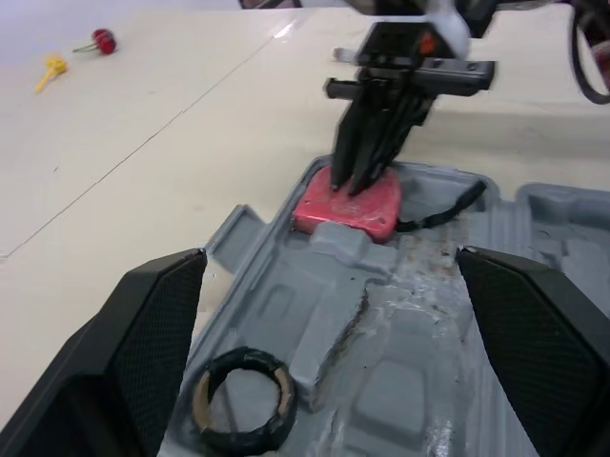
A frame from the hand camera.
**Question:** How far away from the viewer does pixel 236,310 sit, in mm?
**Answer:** Pixel 236,310 sits about 190 mm away.

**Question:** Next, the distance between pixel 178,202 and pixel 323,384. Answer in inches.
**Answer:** Best guess: 7.9 in.

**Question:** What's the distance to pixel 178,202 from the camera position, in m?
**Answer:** 0.305 m from the camera.

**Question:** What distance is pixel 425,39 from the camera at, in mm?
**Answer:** About 211 mm.

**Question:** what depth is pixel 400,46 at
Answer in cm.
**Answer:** Close to 21.1 cm.

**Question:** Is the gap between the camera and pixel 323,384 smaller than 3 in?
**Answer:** No

